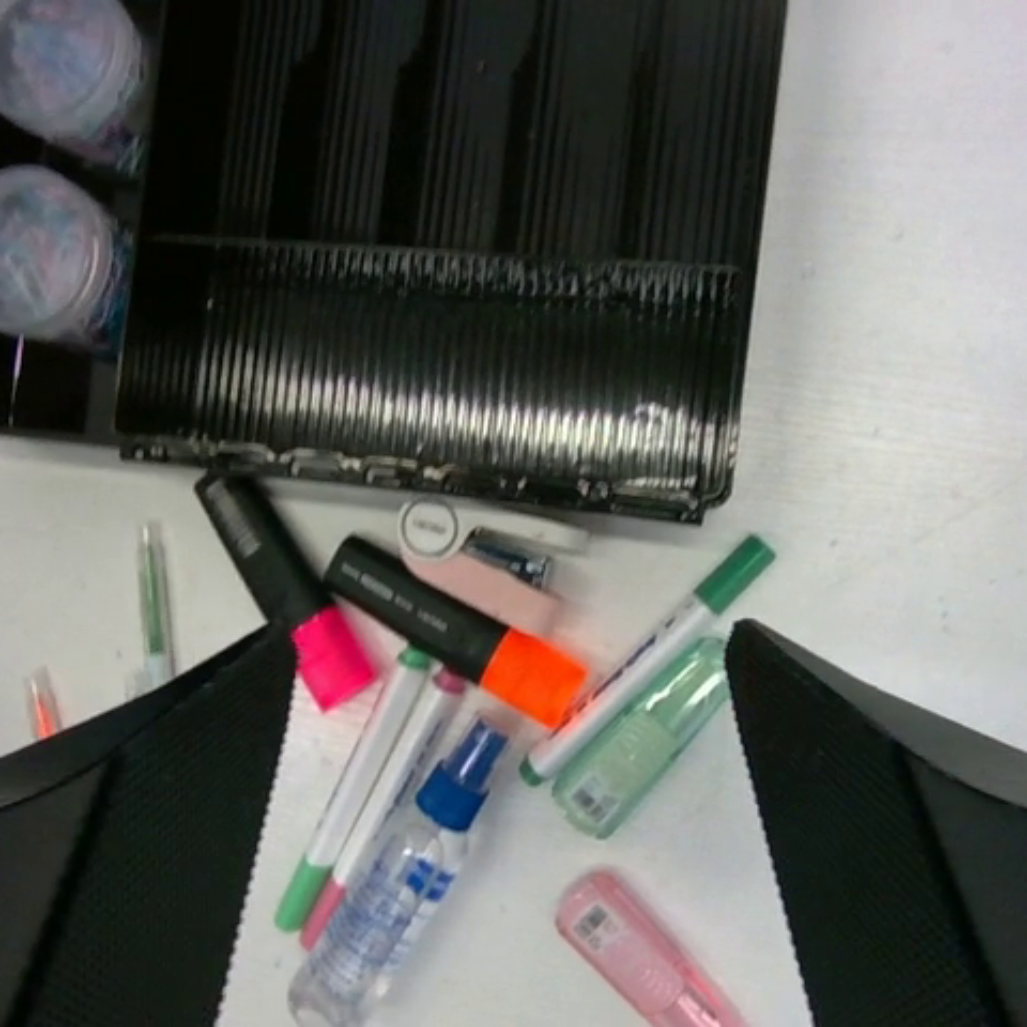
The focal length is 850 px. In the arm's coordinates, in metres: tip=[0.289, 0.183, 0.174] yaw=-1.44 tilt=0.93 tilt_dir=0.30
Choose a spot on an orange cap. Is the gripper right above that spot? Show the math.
Orange cap: at (535, 677)
Going straight down, the gripper lands at: (609, 592)
Offset right in the picture ~ -0.024 m
Offset up in the picture ~ -0.030 m
Picture right, in the arm's axes = (cos(yaw), sin(yaw)) = (cos(-1.44), sin(-1.44)) = (0.130, -0.991)
Picture up, in the arm's axes = (-sin(yaw), cos(yaw)) = (0.991, 0.130)
Move = offset right * picture right + offset up * picture up = -0.024 * (0.130, -0.991) + (-0.030) * (0.991, 0.130) = (-0.033, 0.020) m
Goal = tip + move = (0.289, 0.183) + (-0.033, 0.020) = (0.256, 0.203) m
Length of the move = sqrt((-0.033)**2 + 0.020**2) = 0.039 m
Lined up (within 0.02 m)? 0.039 >= 0.02, so no
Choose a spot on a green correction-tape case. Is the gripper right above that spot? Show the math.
Green correction-tape case: at (640, 739)
Going straight down, the gripper lands at: (609, 592)
Offset right in the picture ~ 0.012 m
Offset up in the picture ~ -0.051 m
Picture right, in the arm's axes = (cos(yaw), sin(yaw)) = (cos(-1.44), sin(-1.44)) = (0.130, -0.991)
Picture up, in the arm's axes = (-sin(yaw), cos(yaw)) = (0.991, 0.130)
Move = offset right * picture right + offset up * picture up = 0.012 * (0.130, -0.991) + (-0.051) * (0.991, 0.130) = (-0.049, -0.019) m
Goal = tip + move = (0.289, 0.183) + (-0.049, -0.019) = (0.240, 0.164) m
Length of the move = sqrt((-0.049)**2 + (-0.019)**2) = 0.053 m
Lined up (within 0.02 m)? 0.053 >= 0.02, so no
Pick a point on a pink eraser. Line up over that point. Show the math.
Pink eraser: at (640, 940)
Going straight down, the gripper lands at: (609, 592)
Offset right in the picture ~ 0.012 m
Offset up in the picture ~ -0.123 m
Picture right, in the arm's axes = (cos(yaw), sin(yaw)) = (cos(-1.44), sin(-1.44)) = (0.130, -0.991)
Picture up, in the arm's axes = (-sin(yaw), cos(yaw)) = (0.991, 0.130)
Move = offset right * picture right + offset up * picture up = 0.012 * (0.130, -0.991) + (-0.123) * (0.991, 0.130) = (-0.120, -0.028) m
Goal = tip + move = (0.289, 0.183) + (-0.120, -0.028) = (0.169, 0.155) m
Length of the move = sqrt((-0.120)**2 + (-0.028)**2) = 0.123 m
Lined up already (within 0.02 m)? 0.123 >= 0.02, so no
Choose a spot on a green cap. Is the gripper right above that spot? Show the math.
Green cap: at (737, 572)
Going straight down, the gripper lands at: (609, 592)
Offset right in the picture ~ 0.045 m
Offset up in the picture ~ 0.008 m
Picture right, in the arm's axes = (cos(yaw), sin(yaw)) = (cos(-1.44), sin(-1.44)) = (0.130, -0.991)
Picture up, in the arm's axes = (-sin(yaw), cos(yaw)) = (0.991, 0.130)
Move = offset right * picture right + offset up * picture up = 0.045 * (0.130, -0.991) + 0.008 * (0.991, 0.130) = (0.014, -0.044) m
Goal = tip + move = (0.289, 0.183) + (0.014, -0.044) = (0.303, 0.139) m
Length of the move = sqrt(0.014**2 + (-0.044)**2) = 0.046 m
Lined up (within 0.02 m)? 0.046 >= 0.02, so no
